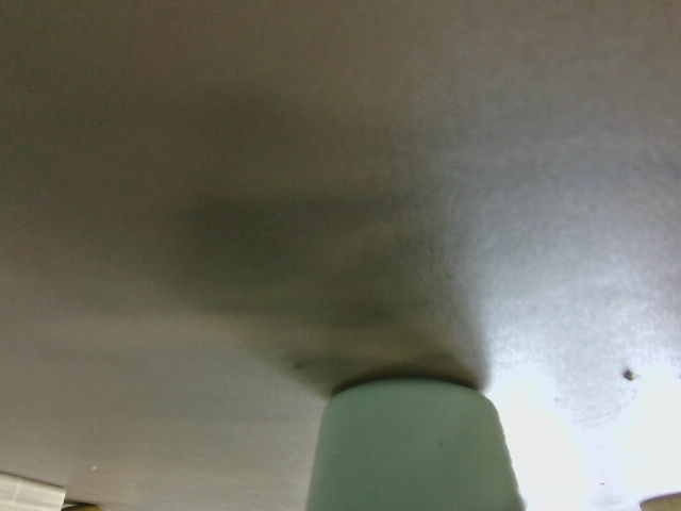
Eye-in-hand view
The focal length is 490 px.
Query: From where this photo was taken, how far away is the spot at pixel (137, 193)?
Result: Looks like 7.9 cm.
Query: Let me know the depth of the spot at pixel (87, 125).
Result: Roughly 6.7 cm from the viewpoint.
Query: Report the depth value at the spot at pixel (531, 89).
Result: 6.1 cm or so.
Query: Which is farther out, the spot at pixel (409, 415) or the spot at pixel (188, 213)?
Result: The spot at pixel (409, 415) lies farther out.
Query: Determine the distance from the spot at pixel (137, 193) to the spot at pixel (531, 89).
Result: That's roughly 6.0 cm.
Query: How distant is the spot at pixel (163, 324) from the spot at pixel (188, 213)?
Result: It's about 4.8 cm.
Query: What's the distance to the spot at pixel (97, 266) from the camera position?
Result: Around 9.8 cm.
